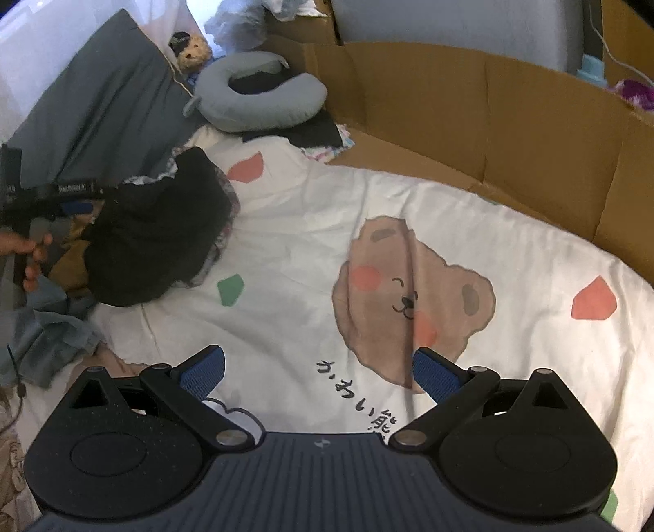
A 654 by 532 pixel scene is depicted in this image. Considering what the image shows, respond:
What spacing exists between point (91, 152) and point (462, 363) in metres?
0.783

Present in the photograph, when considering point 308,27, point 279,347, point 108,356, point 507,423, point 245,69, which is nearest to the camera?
point 507,423

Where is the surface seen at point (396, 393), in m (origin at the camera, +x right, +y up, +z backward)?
(0.067, -0.109, -0.269)

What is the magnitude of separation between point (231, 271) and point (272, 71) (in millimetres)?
523

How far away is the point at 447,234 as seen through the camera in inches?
14.68

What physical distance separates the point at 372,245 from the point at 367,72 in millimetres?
379

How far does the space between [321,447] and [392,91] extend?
59.7cm

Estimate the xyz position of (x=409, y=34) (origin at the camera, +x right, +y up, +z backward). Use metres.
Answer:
(0.149, 0.428, -0.396)

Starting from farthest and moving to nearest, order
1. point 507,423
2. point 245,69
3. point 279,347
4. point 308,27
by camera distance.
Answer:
1. point 245,69
2. point 308,27
3. point 279,347
4. point 507,423

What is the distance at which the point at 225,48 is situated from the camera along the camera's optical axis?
59.5cm

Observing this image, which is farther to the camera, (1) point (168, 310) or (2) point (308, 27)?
(2) point (308, 27)

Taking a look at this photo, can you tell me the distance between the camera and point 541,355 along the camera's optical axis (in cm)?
24.6

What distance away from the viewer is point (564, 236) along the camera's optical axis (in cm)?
31.9

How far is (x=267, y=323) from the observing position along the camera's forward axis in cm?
35.7

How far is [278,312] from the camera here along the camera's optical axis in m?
0.364

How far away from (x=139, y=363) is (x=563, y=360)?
526 millimetres

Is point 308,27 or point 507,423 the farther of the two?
point 308,27

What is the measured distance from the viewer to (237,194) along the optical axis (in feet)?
1.678

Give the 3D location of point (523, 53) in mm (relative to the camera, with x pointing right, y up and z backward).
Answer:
(287, 325, -279)

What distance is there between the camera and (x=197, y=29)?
56.4 cm

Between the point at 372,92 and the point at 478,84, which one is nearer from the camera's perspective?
the point at 478,84

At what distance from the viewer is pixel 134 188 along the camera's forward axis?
43.8 cm

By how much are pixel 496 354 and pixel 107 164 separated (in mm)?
789
